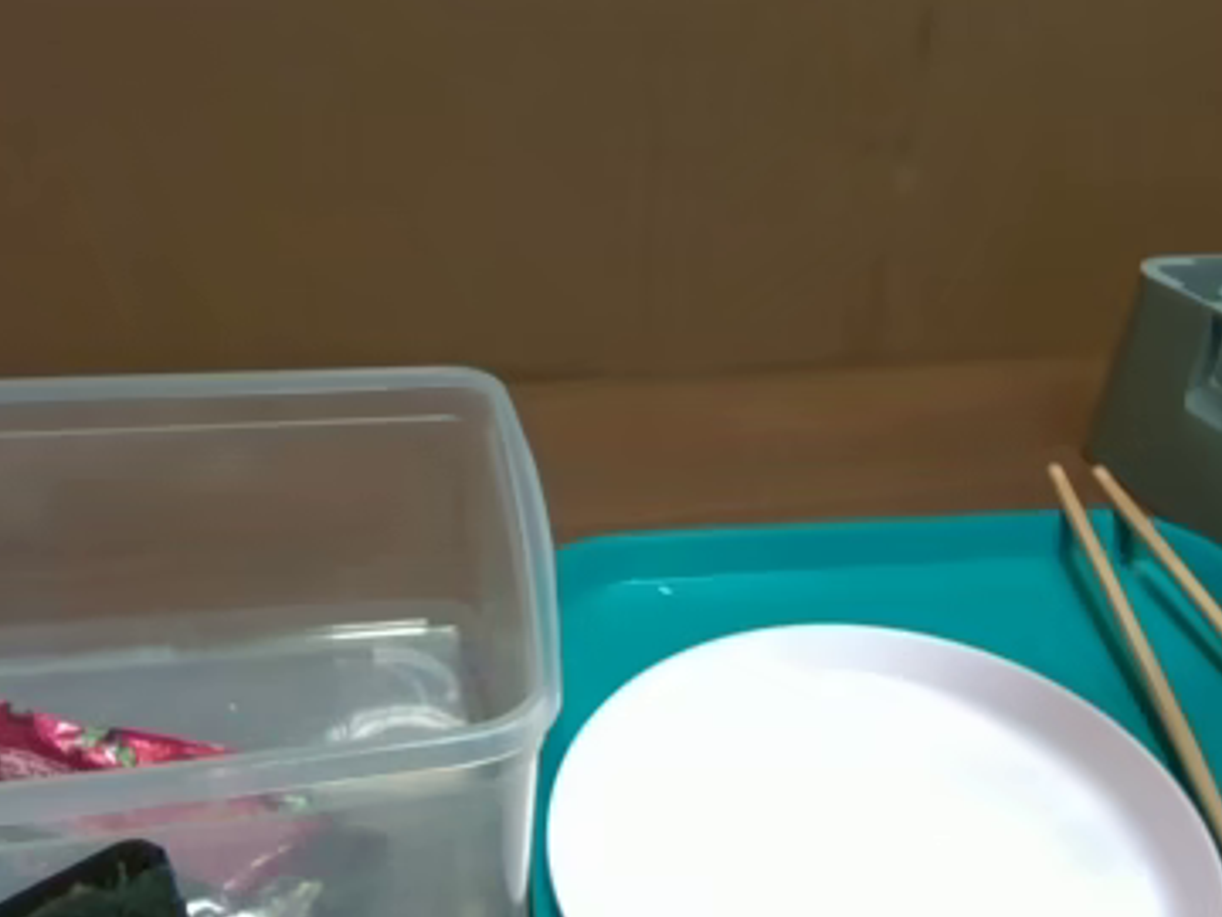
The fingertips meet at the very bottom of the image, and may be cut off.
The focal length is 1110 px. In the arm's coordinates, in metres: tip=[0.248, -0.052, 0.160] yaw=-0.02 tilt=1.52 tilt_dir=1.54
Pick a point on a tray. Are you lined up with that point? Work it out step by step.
Tray: at (972, 579)
Going straight down, the gripper lands: below the picture
Error right in the picture ≈ 0.121 m
Error up in the picture ≈ 0.323 m
Picture right, in the arm's axes = (cos(yaw), sin(yaw)) = (cos(-0.02), sin(-0.02)) = (1.000, -0.020)
Picture up, in the arm's axes = (-sin(yaw), cos(yaw)) = (0.020, 1.000)
Move = error right × picture right + error up × picture up = 0.121 × (1.000, -0.020) + 0.323 × (0.020, 1.000) = (0.127, 0.321) m
Target = tip + move = (0.248, -0.052) + (0.127, 0.321) = (0.375, 0.269) m
Length of the move = √(0.127² + 0.321²) = 0.345 m
Lined up (within 0.02 m)? 0.345 ≥ 0.02, so no
